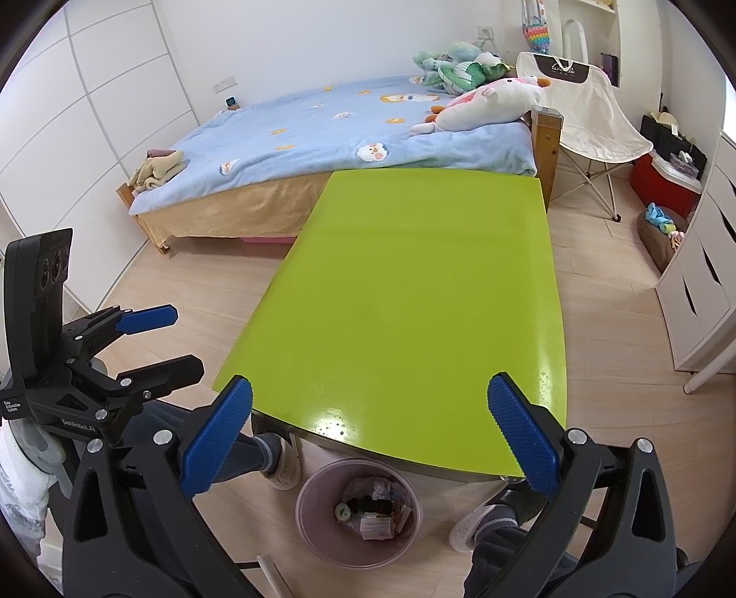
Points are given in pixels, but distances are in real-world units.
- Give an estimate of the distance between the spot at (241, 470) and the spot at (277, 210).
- It's about 76.4 cm.
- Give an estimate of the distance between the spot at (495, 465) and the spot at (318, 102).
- It's about 168.0 cm.
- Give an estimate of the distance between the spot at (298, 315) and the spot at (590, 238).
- It's about 114.1 cm.
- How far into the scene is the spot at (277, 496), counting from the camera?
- Somewhere near 56.1 cm.
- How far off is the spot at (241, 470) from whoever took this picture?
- 40.3 cm or so.
